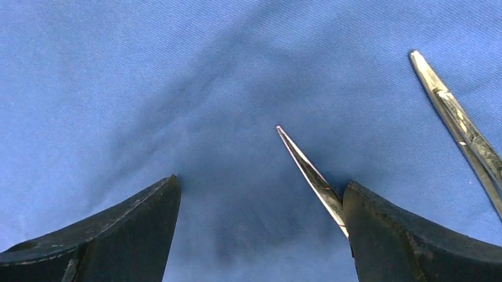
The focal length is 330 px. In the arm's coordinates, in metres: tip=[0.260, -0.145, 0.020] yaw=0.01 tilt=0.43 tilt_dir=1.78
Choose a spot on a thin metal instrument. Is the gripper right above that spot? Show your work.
Thin metal instrument: at (497, 177)
Going straight down, the gripper lands at: (259, 185)
Gap right in the image ≈ 0.099 m
Gap up in the image ≈ 0.012 m
Image right, in the arm's axes = (cos(yaw), sin(yaw)) = (cos(0.01), sin(0.01)) = (1.000, 0.010)
Image up, in the arm's axes = (-sin(yaw), cos(yaw)) = (-0.010, 1.000)
Move = gap right * image right + gap up * image up = 0.099 * (1.000, 0.010) + 0.012 * (-0.010, 1.000) = (0.099, 0.013) m
Target = tip + move = (0.260, -0.145) + (0.099, 0.013) = (0.359, -0.132) m
Distance to move = sqrt(0.099^2 + 0.013^2) = 0.100 m
Lined up (within 0.02 m)? 0.100 >= 0.02, so no
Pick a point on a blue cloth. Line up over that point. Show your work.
Blue cloth: at (156, 59)
Going straight down, the gripper lands at: (259, 185)
Gap right in the image ≈ -0.040 m
Gap up in the image ≈ 0.055 m
Image right, in the arm's axes = (cos(yaw), sin(yaw)) = (cos(0.01), sin(0.01)) = (1.000, 0.010)
Image up, in the arm's axes = (-sin(yaw), cos(yaw)) = (-0.010, 1.000)
Move = gap right * image right + gap up * image up = -0.040 * (1.000, 0.010) + 0.055 * (-0.010, 1.000) = (-0.041, 0.055) m
Target = tip + move = (0.260, -0.145) + (-0.041, 0.055) = (0.219, -0.090) m
Distance to move = sqrt((-0.041)^2 + 0.055^2) = 0.069 m
Lined up to begin with (within 0.02 m)? 0.069 >= 0.02, so no
